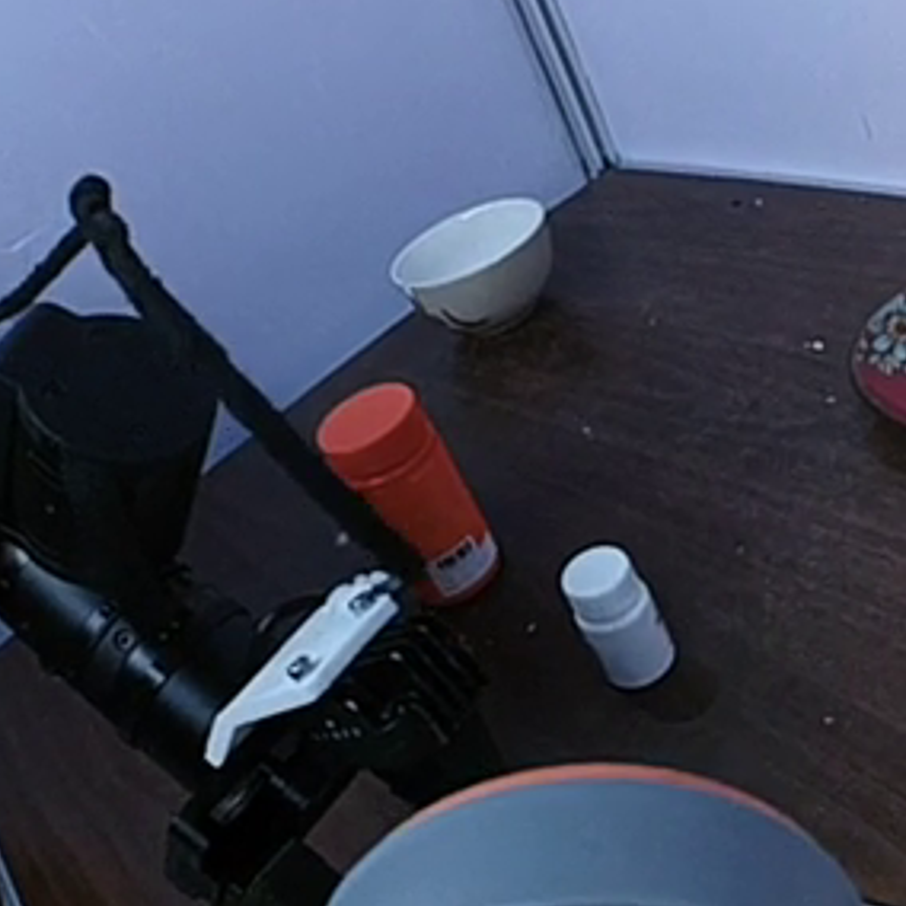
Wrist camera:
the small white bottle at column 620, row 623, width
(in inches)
1.3 inches
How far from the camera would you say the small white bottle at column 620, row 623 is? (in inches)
17.3 inches
